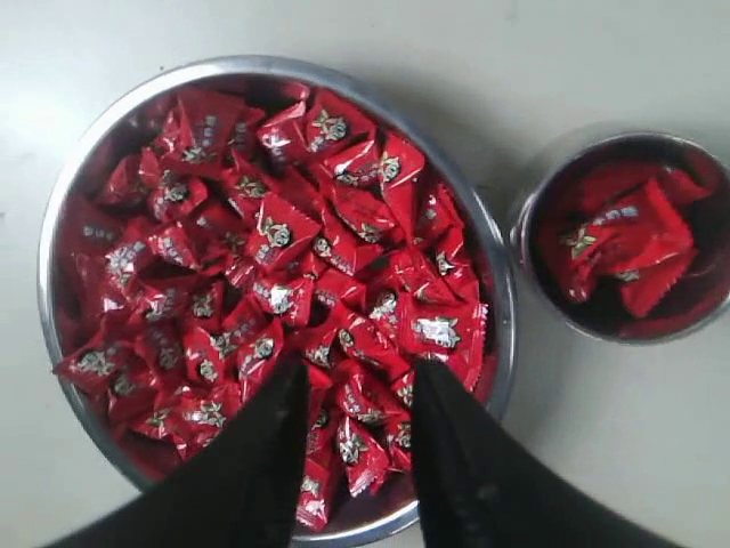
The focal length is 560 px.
### how far to the steel bowl at (363, 520) from gripper tips in each direction
Right 2 mm / down 143 mm / forward 107 mm.

